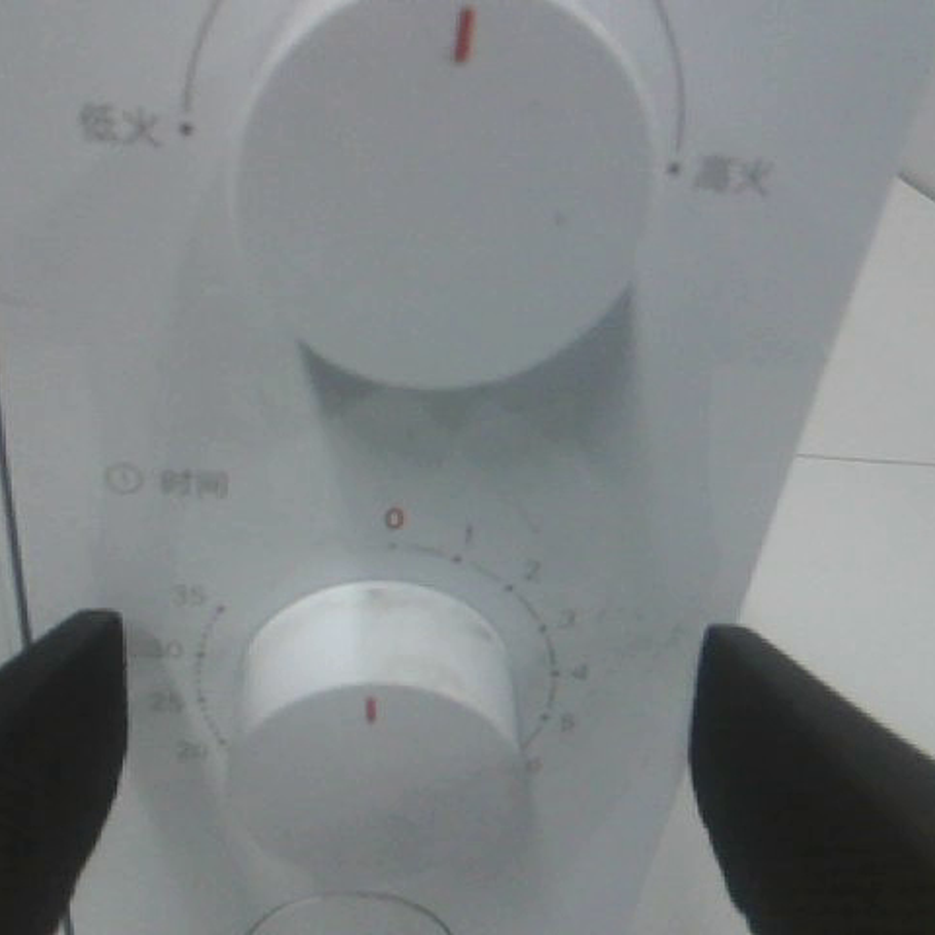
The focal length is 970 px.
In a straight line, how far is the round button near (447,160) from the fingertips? It measures 2.6 inches.
